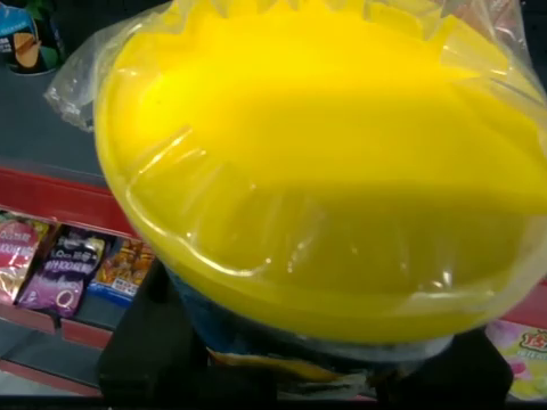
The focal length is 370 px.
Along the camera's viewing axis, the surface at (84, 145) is 0.327 m out.
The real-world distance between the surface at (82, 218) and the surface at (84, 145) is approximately 0.072 m.
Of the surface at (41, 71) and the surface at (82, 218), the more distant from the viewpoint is the surface at (41, 71).
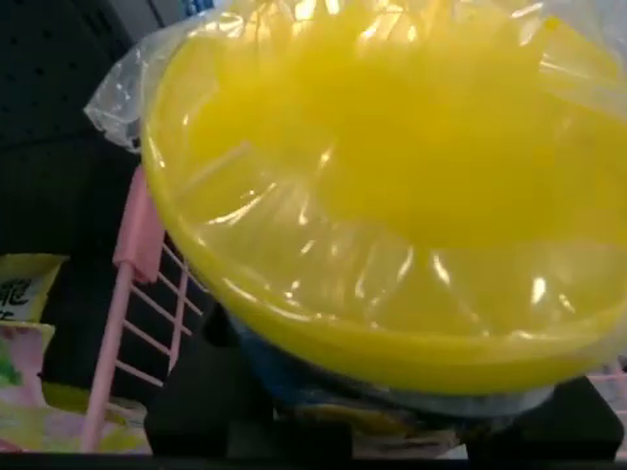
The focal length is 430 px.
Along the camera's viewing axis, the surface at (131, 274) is 0.230 m out.
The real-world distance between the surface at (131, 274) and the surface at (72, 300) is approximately 0.309 m.
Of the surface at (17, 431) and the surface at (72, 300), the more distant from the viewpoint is the surface at (72, 300).
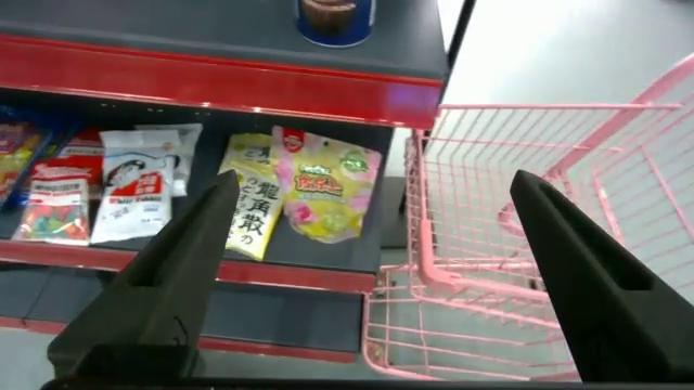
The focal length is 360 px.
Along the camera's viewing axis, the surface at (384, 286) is 1.055 m out.
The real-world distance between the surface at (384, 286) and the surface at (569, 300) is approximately 0.989 m.
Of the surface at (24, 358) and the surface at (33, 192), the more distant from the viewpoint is the surface at (24, 358).
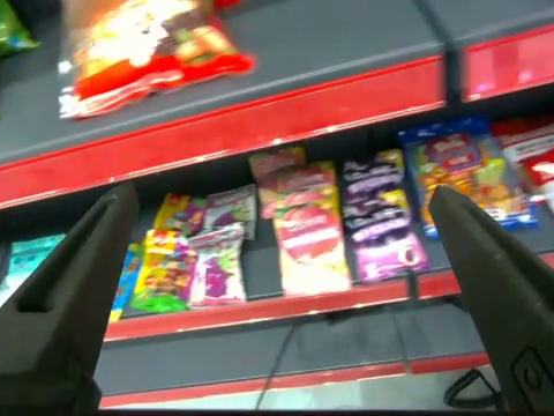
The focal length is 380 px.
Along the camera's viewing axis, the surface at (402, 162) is 0.729 m out.
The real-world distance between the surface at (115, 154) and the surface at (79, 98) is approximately 0.073 m.
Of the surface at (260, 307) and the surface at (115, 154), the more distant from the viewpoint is the surface at (260, 307).
